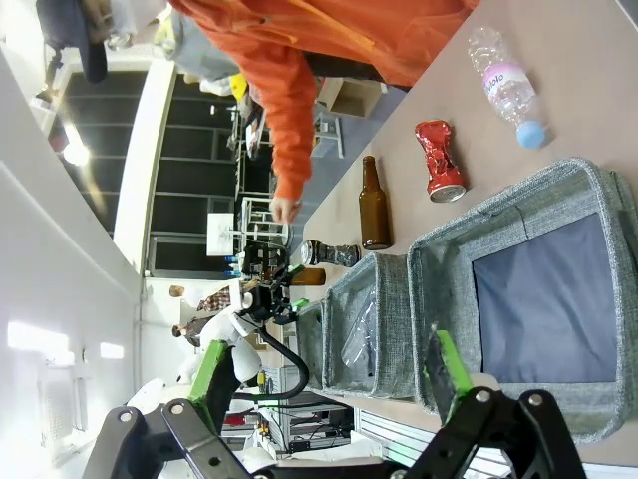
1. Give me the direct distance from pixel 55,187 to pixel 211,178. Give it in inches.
143.1 in.
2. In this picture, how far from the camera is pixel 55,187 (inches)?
93.1 in.
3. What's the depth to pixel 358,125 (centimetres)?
279.0 cm.
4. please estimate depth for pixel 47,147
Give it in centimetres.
214.8 cm.
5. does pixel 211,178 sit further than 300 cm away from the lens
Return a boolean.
True
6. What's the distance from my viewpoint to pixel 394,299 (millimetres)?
505 mm.
